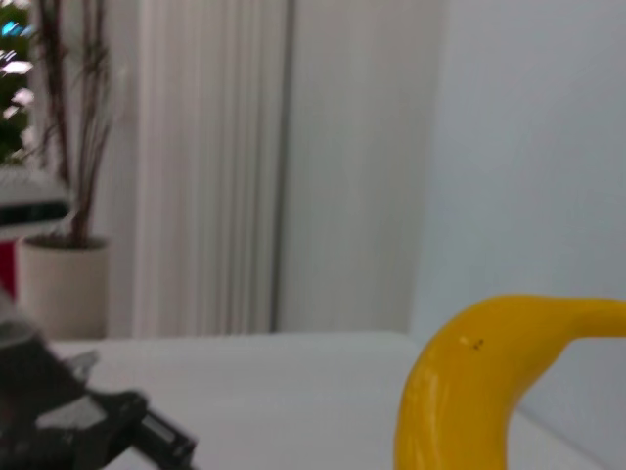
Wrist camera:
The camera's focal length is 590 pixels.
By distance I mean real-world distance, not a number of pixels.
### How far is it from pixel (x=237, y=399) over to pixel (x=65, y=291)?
I get 1.51 m.

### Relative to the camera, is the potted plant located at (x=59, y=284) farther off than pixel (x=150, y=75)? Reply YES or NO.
YES

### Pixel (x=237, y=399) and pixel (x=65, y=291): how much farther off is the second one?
Roughly 1.32 m.

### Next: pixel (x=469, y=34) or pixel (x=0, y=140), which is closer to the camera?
Pixel (x=469, y=34) is closer.

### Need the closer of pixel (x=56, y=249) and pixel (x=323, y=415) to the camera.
Going with pixel (x=323, y=415).

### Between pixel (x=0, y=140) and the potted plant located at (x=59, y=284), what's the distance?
The distance is about 0.47 m.

